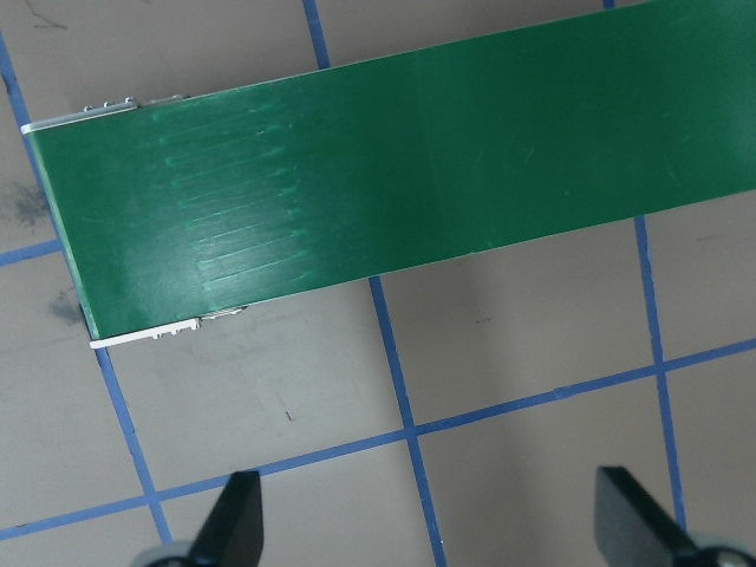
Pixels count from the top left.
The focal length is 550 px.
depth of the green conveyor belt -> Roughly 15.3 inches from the viewpoint.
